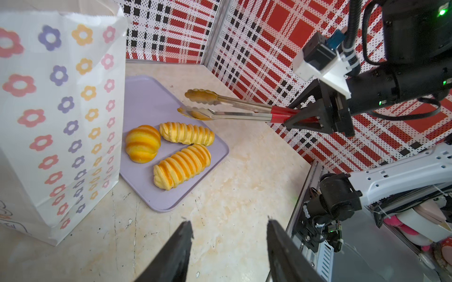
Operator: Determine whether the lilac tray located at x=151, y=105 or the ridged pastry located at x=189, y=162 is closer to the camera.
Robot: The ridged pastry.
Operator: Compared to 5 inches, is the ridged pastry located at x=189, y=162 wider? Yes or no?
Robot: No.
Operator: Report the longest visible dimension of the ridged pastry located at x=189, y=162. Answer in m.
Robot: About 0.138 metres.
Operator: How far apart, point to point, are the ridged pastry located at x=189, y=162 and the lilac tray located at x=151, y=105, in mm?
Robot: About 232 millimetres.
